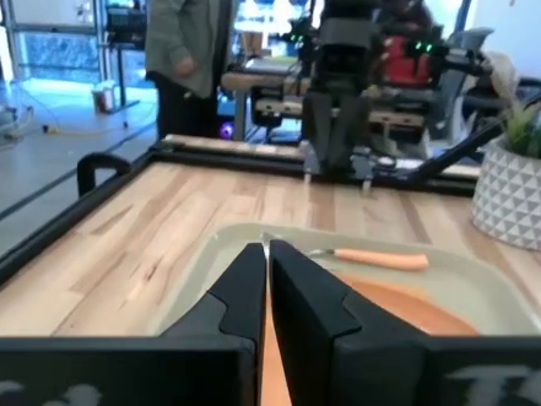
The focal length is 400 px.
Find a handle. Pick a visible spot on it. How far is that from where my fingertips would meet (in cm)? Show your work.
Where the fingertips would meet: at (265, 258), depth ≈ 11.0 cm
Handle: at (97, 161), depth ≈ 70.8 cm
Forward = object depth − fingertip depth = 70.8 − 11.0 = 59.8 cm
Right of the fingertips ≈ -24.3 cm
Down from the fingertips ≈ -6.9 cm
Total distance = √(forward² + right² + down²) = √(59.8² + (-24.3)² + (-6.9)²) = 64.9 cm
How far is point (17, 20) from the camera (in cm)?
485.3
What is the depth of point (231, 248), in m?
0.521
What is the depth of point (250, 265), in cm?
8.8
